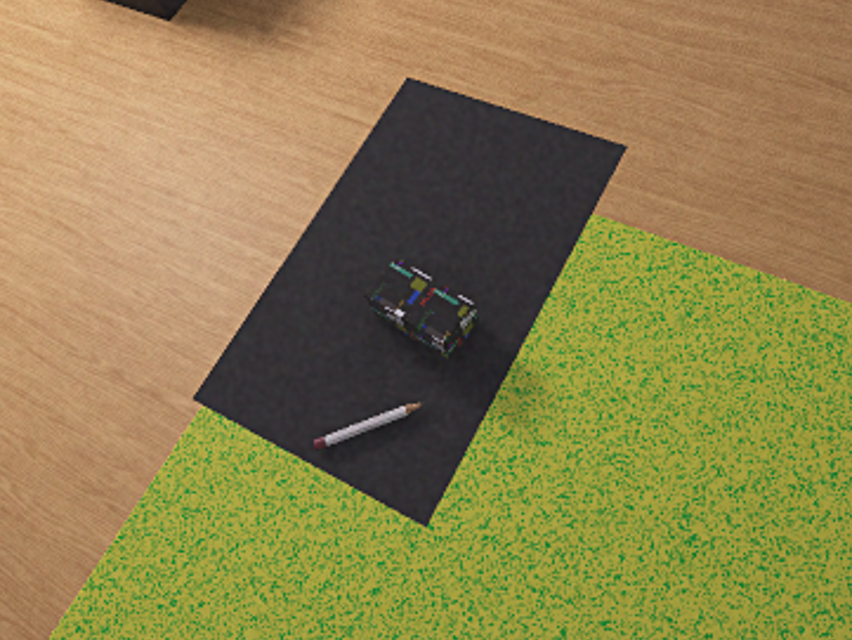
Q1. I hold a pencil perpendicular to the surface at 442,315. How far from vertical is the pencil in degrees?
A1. approximately 1°

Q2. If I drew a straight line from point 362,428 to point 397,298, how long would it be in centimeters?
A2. approximately 12 centimetres

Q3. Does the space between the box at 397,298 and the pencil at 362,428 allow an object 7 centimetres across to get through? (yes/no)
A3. no

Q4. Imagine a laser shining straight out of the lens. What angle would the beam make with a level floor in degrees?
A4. approximately 63°

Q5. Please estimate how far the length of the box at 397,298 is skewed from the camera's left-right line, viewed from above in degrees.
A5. approximately 37°

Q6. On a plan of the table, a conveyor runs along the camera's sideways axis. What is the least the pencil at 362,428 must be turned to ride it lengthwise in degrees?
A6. approximately 19°

